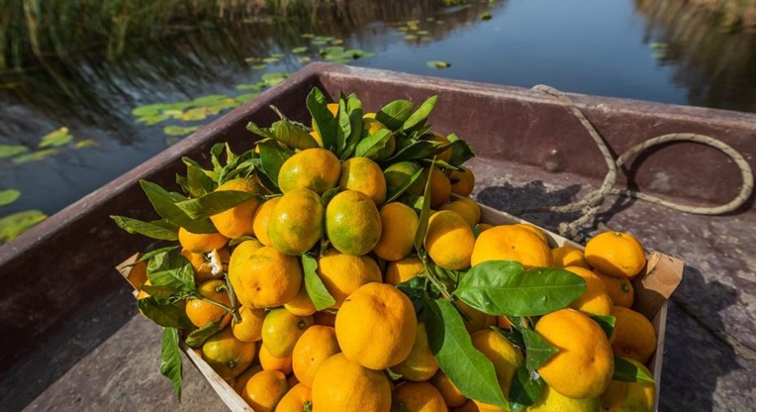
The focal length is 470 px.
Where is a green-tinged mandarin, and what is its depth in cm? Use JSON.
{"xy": [296, 222], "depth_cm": 41.0}
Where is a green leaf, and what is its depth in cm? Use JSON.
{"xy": [519, 288], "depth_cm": 38.5}
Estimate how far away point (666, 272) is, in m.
0.459
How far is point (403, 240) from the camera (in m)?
0.449
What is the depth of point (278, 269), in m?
0.415
